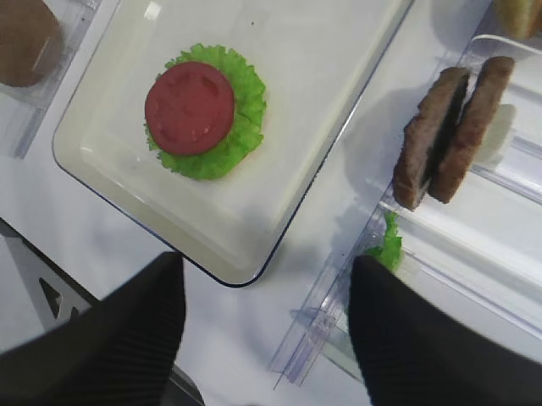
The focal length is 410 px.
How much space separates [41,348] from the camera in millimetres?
66

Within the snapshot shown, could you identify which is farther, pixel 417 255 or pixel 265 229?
pixel 265 229

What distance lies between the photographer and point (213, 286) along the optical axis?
14.32 inches

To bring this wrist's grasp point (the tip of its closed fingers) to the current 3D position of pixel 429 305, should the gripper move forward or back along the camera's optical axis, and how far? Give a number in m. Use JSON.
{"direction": "back", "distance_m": 0.034}

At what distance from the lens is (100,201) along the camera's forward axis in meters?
0.41

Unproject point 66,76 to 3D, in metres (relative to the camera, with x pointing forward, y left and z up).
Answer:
(0.442, 0.219, 0.121)

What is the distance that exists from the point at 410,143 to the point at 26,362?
7.99 inches

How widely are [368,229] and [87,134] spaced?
0.973 ft

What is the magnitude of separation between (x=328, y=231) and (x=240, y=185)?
8.6 centimetres

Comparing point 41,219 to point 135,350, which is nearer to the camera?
point 135,350

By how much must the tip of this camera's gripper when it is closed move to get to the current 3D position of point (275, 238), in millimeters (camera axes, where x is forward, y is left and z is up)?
(222, -2, -16)

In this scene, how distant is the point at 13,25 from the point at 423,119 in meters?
0.39

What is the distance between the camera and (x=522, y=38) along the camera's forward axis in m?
0.26

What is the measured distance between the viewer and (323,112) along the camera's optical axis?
1.120ft

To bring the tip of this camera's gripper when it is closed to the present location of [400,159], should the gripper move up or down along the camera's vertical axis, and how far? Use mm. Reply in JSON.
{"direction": "up", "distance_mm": 43}

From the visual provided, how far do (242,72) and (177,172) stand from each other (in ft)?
0.36

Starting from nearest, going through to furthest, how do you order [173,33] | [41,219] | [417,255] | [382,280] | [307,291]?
[382,280], [417,255], [307,291], [173,33], [41,219]

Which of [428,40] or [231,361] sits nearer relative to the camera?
[428,40]

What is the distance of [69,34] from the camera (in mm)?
446

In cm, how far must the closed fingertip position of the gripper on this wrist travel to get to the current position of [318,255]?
21.7

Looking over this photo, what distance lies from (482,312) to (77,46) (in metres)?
0.45

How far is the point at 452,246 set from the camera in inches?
11.84

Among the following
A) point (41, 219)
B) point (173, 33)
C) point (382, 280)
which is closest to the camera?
point (382, 280)

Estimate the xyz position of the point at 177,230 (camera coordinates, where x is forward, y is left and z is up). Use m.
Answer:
(0.374, 0.087, -0.036)

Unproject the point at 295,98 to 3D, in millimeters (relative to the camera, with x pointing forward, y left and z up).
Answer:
(350, -19, 78)

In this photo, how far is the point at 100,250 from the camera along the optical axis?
1.338 feet

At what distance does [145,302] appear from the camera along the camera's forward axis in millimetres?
86
